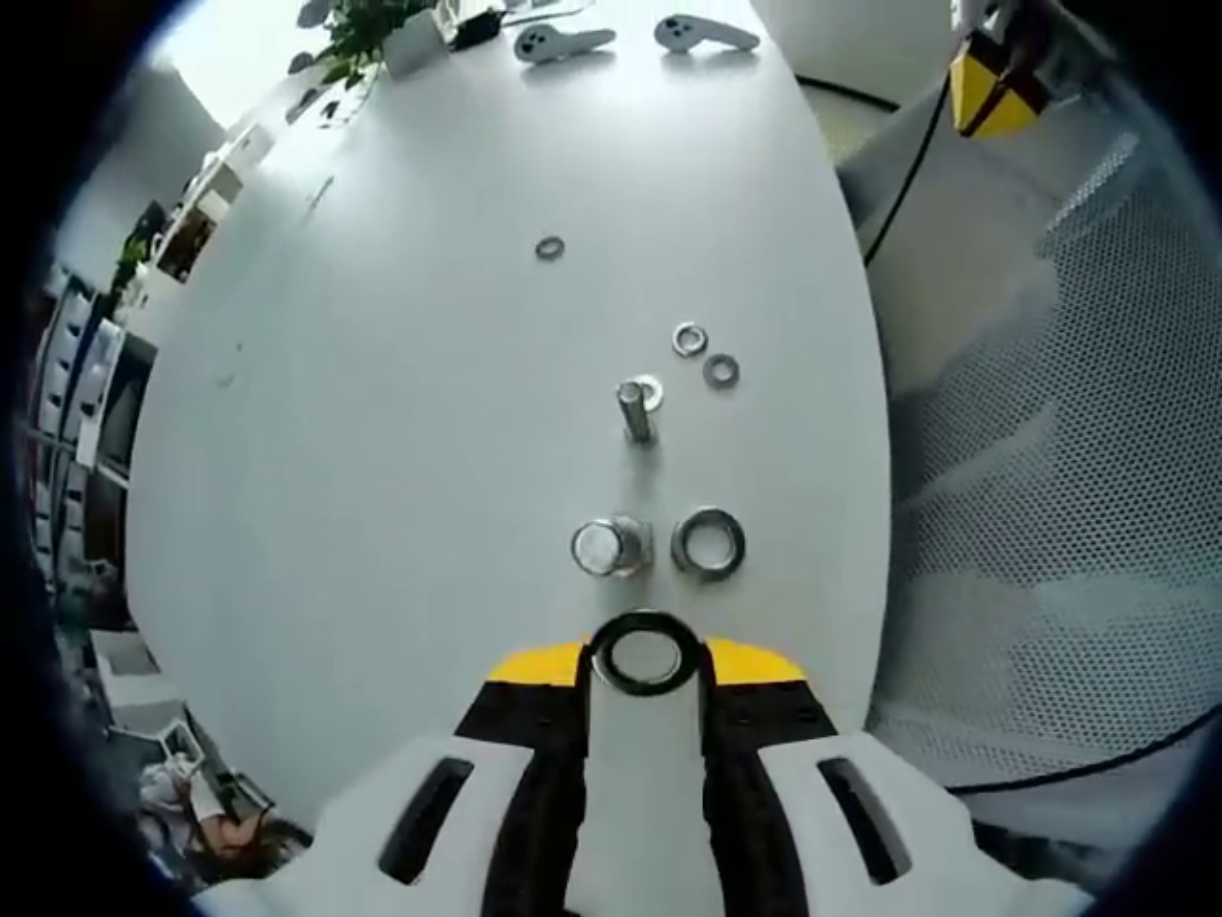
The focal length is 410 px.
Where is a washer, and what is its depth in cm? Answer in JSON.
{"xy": [711, 516], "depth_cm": 19.4}
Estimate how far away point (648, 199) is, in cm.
23.7
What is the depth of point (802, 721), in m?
0.06
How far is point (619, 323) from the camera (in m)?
0.22
